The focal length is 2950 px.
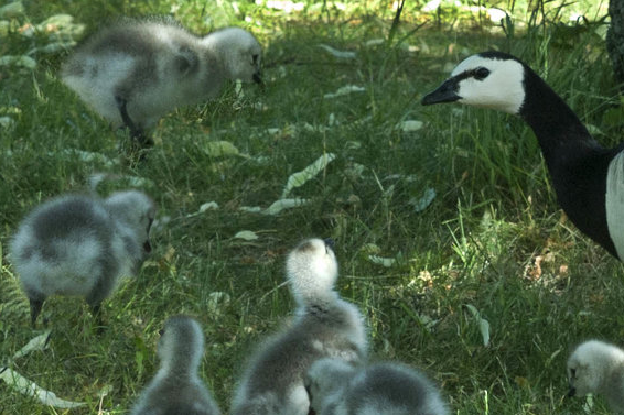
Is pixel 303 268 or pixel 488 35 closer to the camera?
pixel 303 268

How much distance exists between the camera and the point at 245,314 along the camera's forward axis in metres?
13.0

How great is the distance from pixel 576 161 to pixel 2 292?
8.98 feet

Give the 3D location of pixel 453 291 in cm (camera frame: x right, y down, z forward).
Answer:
(63, 37, 1318)

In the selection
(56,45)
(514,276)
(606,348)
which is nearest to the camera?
(606,348)

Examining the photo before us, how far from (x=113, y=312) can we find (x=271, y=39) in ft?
22.0

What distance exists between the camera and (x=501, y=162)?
47.2 ft

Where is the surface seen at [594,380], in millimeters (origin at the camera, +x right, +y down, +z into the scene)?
(1050, 642, 10944)

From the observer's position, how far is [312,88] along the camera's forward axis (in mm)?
17681

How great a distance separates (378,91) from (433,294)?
4019 millimetres

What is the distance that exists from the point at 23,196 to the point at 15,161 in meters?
0.47

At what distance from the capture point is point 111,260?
1245cm

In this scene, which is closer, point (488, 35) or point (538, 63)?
point (538, 63)

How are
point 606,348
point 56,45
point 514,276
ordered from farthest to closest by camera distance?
point 56,45
point 514,276
point 606,348

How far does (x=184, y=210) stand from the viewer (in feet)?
49.3

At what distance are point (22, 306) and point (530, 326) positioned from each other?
2.32 metres

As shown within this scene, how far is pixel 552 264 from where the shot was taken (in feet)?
45.1

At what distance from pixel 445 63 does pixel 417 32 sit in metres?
1.19

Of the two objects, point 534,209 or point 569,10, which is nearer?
point 534,209

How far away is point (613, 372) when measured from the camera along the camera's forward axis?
1078cm

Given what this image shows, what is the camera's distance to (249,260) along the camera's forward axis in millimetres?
14151

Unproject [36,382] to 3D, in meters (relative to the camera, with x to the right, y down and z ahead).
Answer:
(-1.11, 0.71, 11.93)

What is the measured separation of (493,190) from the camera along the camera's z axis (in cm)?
1444
